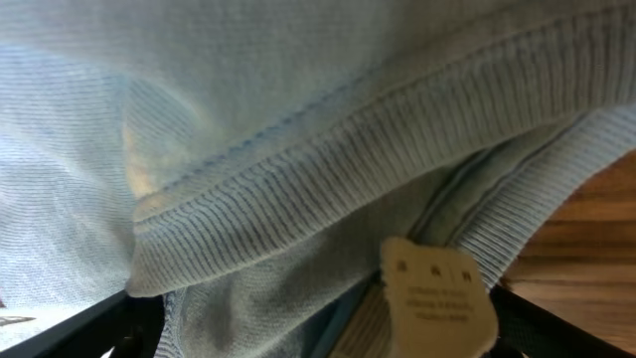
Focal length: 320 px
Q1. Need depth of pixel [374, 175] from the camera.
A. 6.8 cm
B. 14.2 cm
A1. A

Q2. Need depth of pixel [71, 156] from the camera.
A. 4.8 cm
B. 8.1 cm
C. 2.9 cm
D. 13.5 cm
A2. B

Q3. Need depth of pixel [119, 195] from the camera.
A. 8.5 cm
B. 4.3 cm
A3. A

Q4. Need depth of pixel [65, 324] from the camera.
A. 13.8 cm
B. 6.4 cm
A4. B

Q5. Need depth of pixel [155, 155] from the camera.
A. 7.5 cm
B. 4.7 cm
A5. A

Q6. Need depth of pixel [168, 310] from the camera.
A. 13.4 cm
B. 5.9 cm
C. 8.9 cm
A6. C

